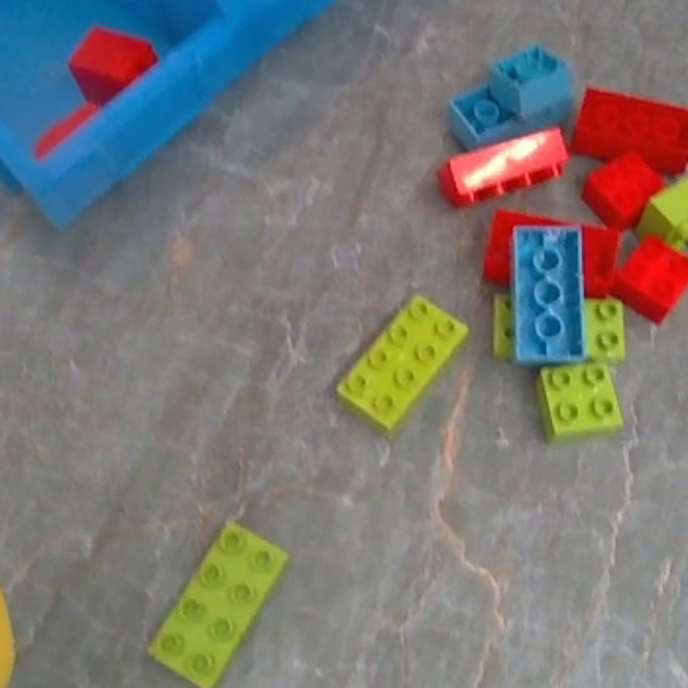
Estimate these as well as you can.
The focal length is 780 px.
If you cut the photo vertically between the loose legos and the flat yellow-green brick seen at column 221, row 600, would the flat yellow-green brick seen at column 221, row 600 be on the left-hand piece?

yes

If air were blown at the loose legos from the photo's middle outward, which way would the loose legos be pushed, right or left?

right

Seen from the wrist camera, should the robot steer its gripper left or right to retreat from the flat yellow-green brick seen at column 221, row 600?

right

